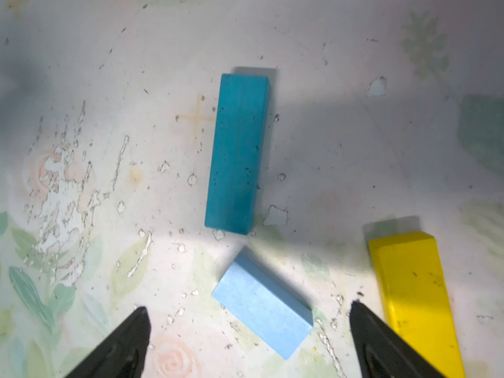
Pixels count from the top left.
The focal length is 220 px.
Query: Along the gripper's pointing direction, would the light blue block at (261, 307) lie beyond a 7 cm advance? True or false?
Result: false
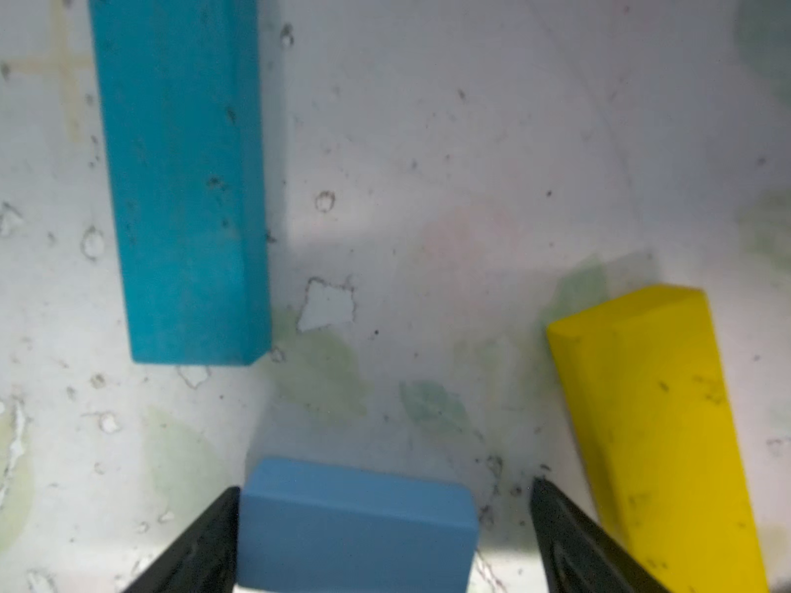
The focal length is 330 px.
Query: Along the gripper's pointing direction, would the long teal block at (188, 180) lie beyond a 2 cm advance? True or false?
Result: false
